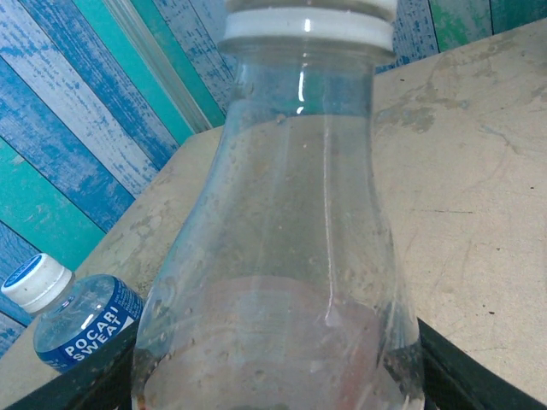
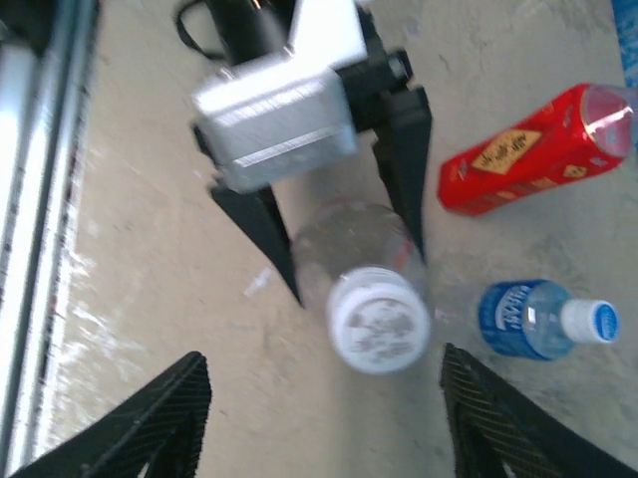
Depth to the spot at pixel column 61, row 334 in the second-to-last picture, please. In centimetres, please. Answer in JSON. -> {"answer_cm": 19.6}
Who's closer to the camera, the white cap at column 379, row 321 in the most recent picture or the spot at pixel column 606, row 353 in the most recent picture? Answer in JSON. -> {"answer": "white cap at column 379, row 321 in the most recent picture"}
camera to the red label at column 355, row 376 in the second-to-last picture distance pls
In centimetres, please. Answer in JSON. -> {"answer_cm": 6.1}
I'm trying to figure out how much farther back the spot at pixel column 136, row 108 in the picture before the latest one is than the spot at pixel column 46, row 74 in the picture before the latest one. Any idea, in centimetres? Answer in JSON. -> {"answer_cm": 14.4}
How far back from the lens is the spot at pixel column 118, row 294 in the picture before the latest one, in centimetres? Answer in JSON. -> {"answer_cm": 21.7}
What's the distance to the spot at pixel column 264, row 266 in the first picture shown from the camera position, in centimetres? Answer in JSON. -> {"answer_cm": 7.0}
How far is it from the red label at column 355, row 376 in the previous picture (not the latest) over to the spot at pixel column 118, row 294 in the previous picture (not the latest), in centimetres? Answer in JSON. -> {"answer_cm": 19.7}
